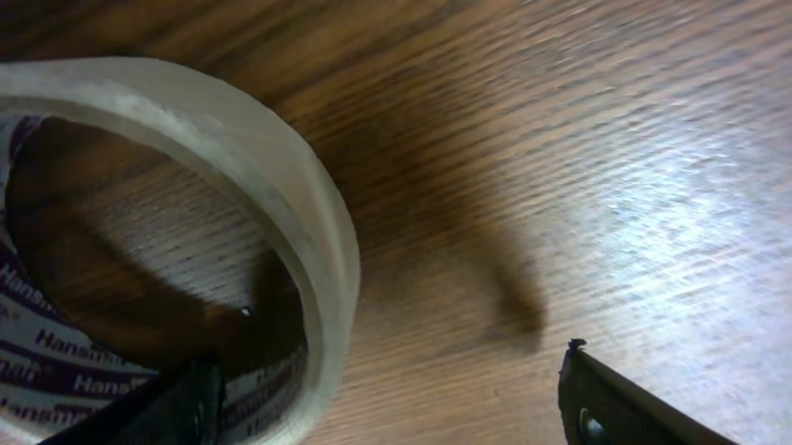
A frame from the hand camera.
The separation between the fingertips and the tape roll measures 7 centimeters.
